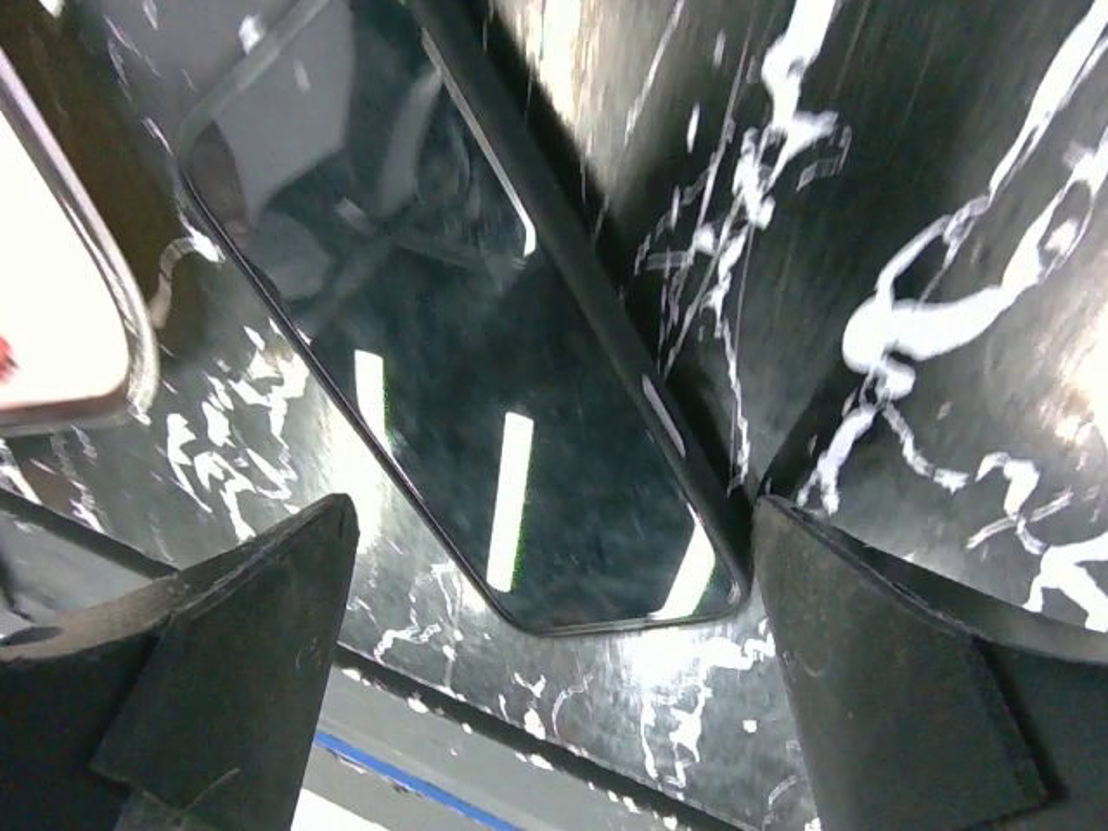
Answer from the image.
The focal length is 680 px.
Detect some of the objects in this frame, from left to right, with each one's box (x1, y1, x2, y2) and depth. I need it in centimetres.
white smartphone: [0, 78, 135, 435]; 19.5 cm
black smartphone: [177, 0, 750, 635]; 12.9 cm

